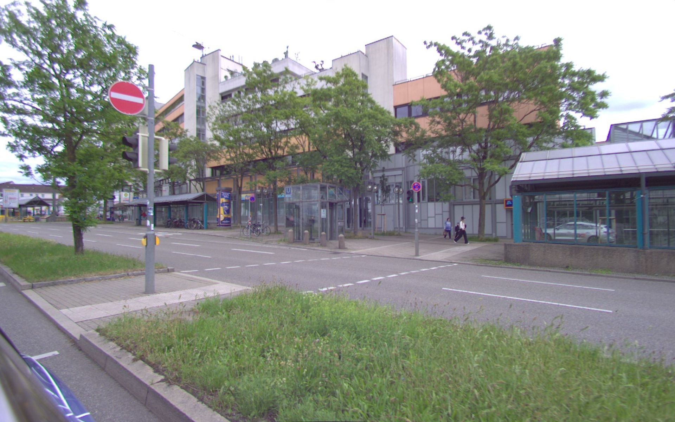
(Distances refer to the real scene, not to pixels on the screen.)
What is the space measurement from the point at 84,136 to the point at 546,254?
14.8 meters

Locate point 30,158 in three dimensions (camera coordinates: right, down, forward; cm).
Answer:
(-945, -156, 1097)

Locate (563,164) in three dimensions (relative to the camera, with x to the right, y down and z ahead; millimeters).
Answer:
(8770, -1667, 13323)

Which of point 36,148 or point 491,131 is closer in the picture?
point 36,148

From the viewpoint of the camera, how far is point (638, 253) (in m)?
10.8

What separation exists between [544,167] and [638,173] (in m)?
2.96

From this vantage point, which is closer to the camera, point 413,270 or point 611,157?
point 413,270

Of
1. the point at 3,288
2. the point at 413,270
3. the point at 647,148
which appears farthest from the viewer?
the point at 647,148

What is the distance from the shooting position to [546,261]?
12.3 m

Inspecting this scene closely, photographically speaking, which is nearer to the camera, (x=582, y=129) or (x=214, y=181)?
(x=582, y=129)

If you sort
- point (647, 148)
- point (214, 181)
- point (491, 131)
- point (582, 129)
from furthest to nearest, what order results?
point (214, 181), point (491, 131), point (582, 129), point (647, 148)

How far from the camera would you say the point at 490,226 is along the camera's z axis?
28646 millimetres

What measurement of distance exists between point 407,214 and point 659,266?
22.4m

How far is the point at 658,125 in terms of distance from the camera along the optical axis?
22.7m

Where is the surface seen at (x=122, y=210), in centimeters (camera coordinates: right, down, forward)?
(-4686, 9, 7838)

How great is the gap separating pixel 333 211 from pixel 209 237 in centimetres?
1145

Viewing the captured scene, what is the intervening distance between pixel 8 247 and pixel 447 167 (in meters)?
22.3

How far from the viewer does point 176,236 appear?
1156 inches

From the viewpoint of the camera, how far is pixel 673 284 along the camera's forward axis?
367 inches

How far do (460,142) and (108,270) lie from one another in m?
22.5

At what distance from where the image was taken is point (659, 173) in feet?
35.2

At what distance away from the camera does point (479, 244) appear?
73.1ft

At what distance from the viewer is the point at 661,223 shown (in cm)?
2914
